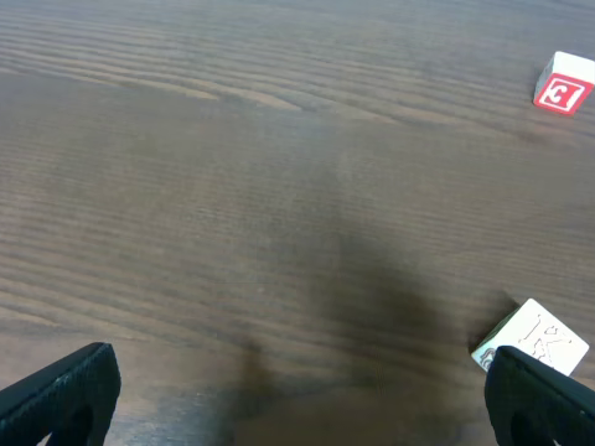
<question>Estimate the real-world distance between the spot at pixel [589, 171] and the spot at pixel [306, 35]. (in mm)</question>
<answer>244 mm</answer>
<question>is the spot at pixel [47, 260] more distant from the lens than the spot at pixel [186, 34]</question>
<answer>No</answer>
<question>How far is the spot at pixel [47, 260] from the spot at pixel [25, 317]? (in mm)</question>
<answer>32 mm</answer>
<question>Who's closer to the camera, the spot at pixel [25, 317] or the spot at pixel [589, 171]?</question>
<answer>The spot at pixel [25, 317]</answer>
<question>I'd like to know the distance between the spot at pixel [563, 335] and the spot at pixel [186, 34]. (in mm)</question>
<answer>342 mm</answer>
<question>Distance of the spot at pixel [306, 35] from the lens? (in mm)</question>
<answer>350 mm</answer>
